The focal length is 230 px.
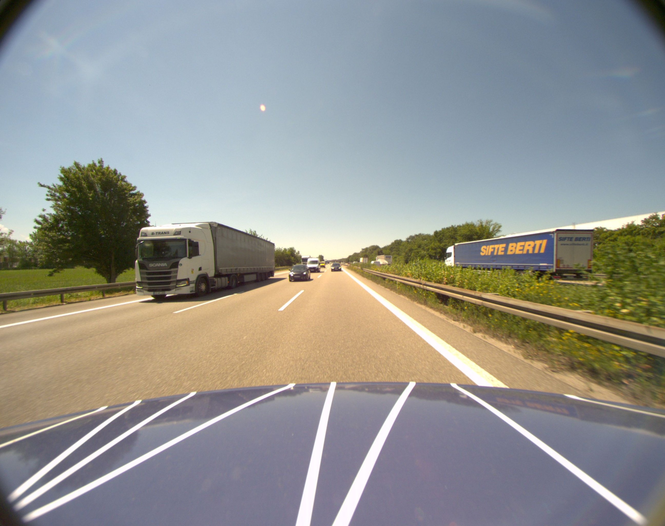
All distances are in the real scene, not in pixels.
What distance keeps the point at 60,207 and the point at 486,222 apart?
77208 millimetres

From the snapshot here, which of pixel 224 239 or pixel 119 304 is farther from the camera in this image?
pixel 224 239

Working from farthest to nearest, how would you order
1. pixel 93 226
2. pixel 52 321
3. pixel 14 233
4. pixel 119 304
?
pixel 93 226
pixel 14 233
pixel 119 304
pixel 52 321

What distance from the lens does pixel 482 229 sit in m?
64.3

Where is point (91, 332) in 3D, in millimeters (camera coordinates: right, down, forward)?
(-6431, 1771, 6206)

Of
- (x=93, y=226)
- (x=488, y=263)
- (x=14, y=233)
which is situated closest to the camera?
(x=14, y=233)

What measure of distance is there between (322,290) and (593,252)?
16.8 meters

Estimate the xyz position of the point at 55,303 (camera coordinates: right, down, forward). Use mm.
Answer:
(-14879, 2019, 12471)

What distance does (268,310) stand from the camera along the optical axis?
27.7 feet

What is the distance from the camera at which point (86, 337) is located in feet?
18.9

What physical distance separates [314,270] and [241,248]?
21.3 metres

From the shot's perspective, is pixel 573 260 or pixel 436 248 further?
pixel 436 248

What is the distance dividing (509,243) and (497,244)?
1583 mm

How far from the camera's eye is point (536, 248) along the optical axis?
59.0 feet

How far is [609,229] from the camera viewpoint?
14.3 meters

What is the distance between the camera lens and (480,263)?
81.0 feet

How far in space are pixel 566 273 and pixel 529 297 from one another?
15967 millimetres

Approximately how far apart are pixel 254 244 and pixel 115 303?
9921 mm

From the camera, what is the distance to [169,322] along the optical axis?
6925 mm

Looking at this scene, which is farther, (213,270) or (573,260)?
(573,260)

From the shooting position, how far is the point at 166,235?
35.9 ft

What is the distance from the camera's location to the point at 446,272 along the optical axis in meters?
7.78

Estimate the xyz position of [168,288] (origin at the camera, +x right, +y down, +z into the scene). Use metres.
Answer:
(-7.62, 1.06, 10.75)
